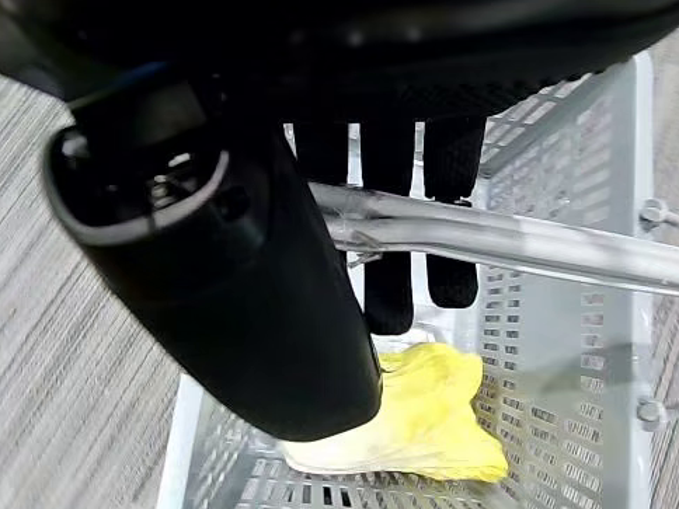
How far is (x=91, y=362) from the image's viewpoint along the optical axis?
0.672m

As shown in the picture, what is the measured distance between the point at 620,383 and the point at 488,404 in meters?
0.160

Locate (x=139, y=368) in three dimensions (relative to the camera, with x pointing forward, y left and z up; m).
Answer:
(0.657, 0.304, -0.172)

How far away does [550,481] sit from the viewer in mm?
315

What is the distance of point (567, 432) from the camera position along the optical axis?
30.8cm

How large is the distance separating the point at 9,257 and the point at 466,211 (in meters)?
0.902

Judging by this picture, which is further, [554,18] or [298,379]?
[298,379]

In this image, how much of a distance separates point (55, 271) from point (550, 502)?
2.582 ft

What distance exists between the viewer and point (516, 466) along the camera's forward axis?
353 millimetres

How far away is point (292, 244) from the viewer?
0.066m

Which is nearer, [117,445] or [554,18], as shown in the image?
[554,18]

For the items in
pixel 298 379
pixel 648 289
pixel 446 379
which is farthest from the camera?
pixel 446 379

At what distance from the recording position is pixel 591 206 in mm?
321

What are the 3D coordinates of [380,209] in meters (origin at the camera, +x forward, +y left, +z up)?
(0.100, -0.010, 0.011)

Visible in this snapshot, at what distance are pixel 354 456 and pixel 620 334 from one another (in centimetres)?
21.9

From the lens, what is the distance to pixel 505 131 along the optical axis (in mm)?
410

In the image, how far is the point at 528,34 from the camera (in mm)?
51
